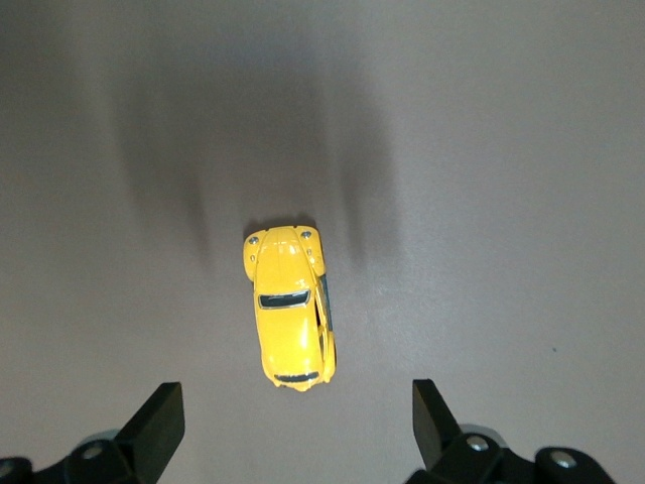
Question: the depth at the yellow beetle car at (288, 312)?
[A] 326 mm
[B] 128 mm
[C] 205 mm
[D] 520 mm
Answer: [C]

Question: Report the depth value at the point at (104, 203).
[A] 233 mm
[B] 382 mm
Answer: [A]

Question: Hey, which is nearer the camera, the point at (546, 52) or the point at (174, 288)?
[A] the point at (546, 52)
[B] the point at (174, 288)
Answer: [A]

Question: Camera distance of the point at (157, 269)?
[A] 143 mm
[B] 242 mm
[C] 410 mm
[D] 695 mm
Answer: [B]

